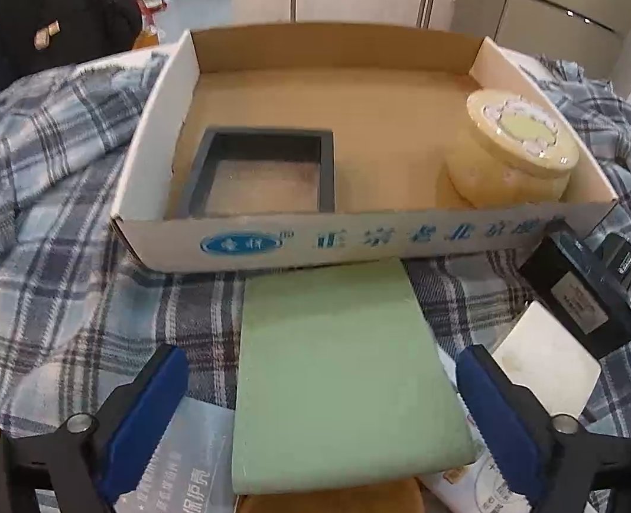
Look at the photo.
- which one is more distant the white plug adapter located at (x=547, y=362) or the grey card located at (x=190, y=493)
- the white plug adapter
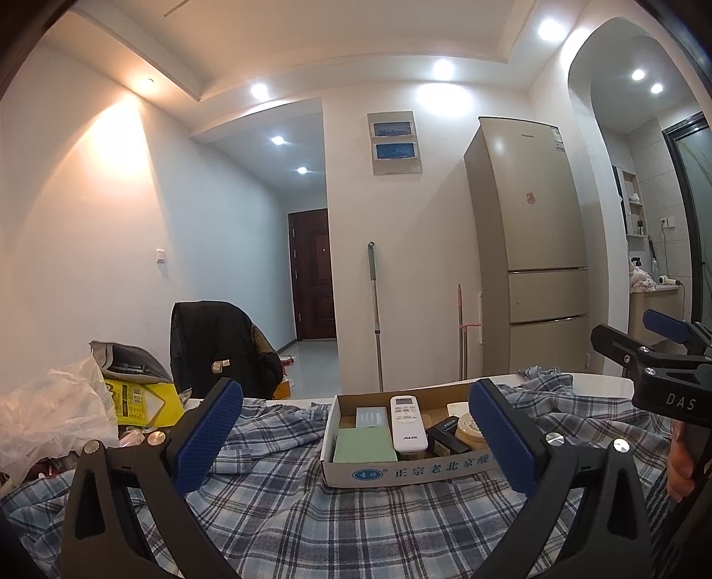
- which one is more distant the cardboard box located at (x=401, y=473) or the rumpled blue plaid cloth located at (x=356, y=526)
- the cardboard box
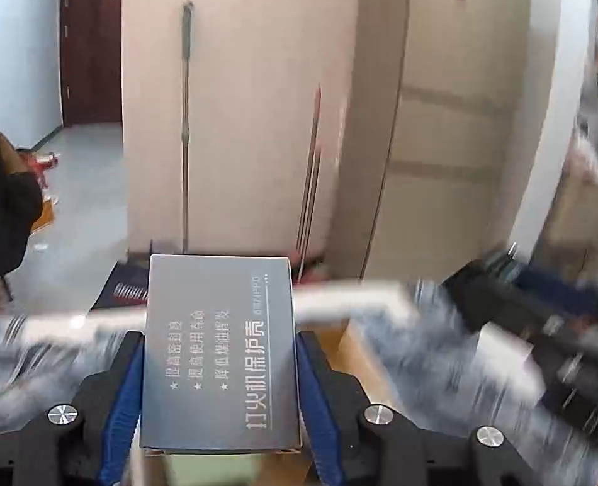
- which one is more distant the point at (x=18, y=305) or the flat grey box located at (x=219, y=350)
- the point at (x=18, y=305)
